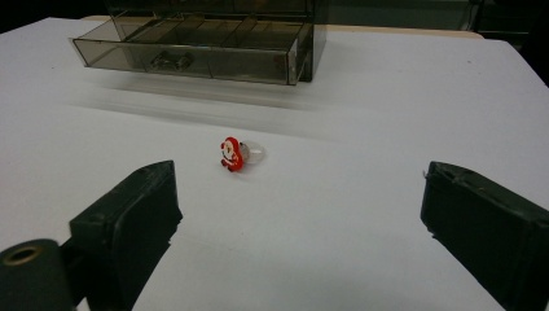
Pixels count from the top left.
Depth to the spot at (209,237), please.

6.8 inches

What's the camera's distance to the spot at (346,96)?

11.3 inches

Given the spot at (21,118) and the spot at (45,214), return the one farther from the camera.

the spot at (21,118)

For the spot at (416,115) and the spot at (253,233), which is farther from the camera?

the spot at (416,115)

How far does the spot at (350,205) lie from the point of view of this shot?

7.4 inches

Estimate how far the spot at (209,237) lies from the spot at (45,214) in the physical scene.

4.7 inches

